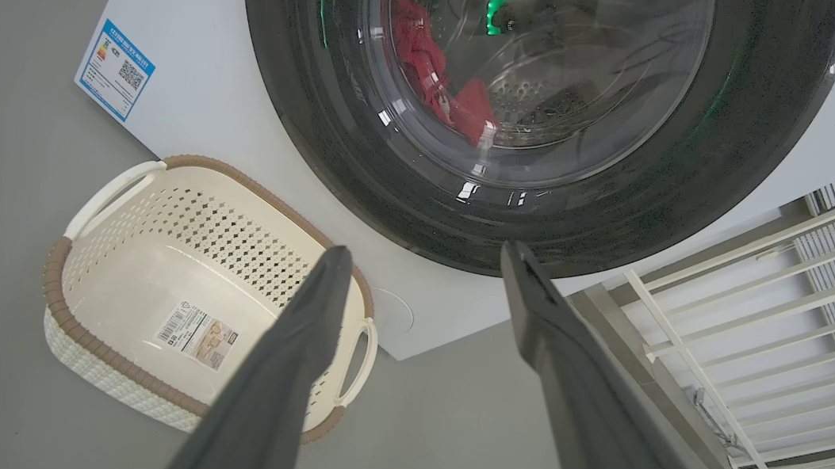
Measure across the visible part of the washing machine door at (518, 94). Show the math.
True span ≈ 45.4 cm
Edge pixels: (270, 94), (827, 94)
Apparent span = 827 - 270 = 557 px
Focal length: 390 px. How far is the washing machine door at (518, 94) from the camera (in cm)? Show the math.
Depth = focal length * true span / apparent span = 390 * 45.4 / 557 = 31.8 cm
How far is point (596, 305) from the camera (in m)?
1.368
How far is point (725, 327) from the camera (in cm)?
147.1
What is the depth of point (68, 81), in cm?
43.9
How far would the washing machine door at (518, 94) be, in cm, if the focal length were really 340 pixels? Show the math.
Depth = focal length * true span / apparent span = 340 * 45.4 / 557 = 27.7 cm
